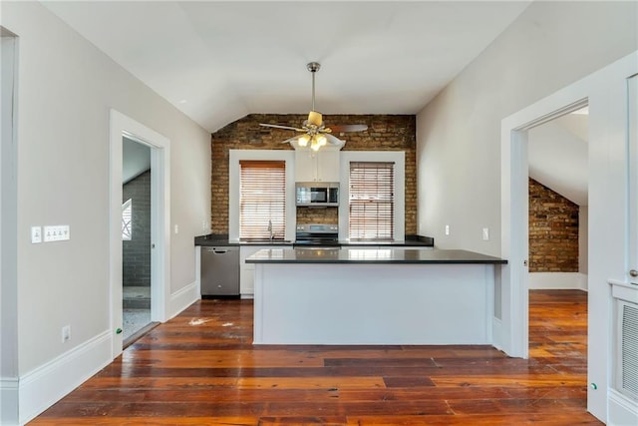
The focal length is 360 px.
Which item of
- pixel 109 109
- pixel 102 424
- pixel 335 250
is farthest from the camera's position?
pixel 335 250

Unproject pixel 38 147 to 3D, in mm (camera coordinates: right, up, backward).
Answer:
(-1801, 422, -2324)

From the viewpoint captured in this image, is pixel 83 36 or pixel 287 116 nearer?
pixel 83 36

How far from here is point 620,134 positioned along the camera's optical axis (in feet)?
6.64

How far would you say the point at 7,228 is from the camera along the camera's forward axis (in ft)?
7.07

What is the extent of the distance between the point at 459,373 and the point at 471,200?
71.2 inches

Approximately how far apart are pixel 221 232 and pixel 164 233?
1.88 metres

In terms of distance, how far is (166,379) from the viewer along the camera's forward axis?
2.72 meters

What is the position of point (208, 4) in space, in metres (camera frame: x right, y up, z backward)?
(-0.86, 1.62, -2.81)

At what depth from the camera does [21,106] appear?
220 centimetres

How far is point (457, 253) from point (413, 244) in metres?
1.73

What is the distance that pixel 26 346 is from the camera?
2227mm

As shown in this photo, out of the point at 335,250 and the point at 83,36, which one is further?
the point at 335,250

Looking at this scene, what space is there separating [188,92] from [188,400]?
3.31 m

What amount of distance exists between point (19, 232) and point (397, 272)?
291cm

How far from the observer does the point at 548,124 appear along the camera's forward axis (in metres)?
4.25

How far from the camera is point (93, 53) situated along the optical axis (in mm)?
2869

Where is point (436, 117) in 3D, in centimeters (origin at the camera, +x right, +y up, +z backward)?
(162, 132, -500)

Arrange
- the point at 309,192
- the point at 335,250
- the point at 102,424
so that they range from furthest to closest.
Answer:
the point at 309,192
the point at 335,250
the point at 102,424

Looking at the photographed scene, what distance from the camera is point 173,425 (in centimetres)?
212

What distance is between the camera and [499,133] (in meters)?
3.27

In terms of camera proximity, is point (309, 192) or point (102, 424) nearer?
point (102, 424)

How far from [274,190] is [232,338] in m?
2.90
